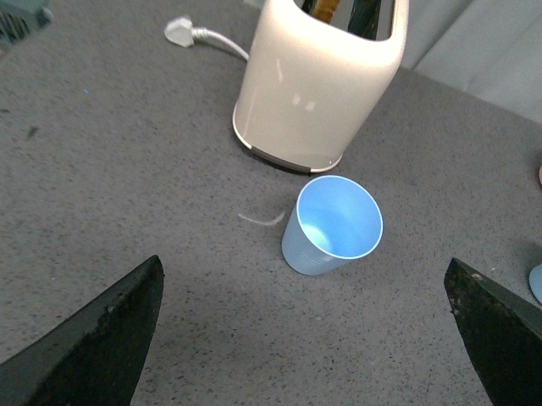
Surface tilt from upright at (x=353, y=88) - 4 degrees
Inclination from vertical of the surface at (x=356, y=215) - 7 degrees
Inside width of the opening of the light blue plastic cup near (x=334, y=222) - 7 centimetres
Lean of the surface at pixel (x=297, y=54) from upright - 8 degrees
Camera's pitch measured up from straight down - 34 degrees
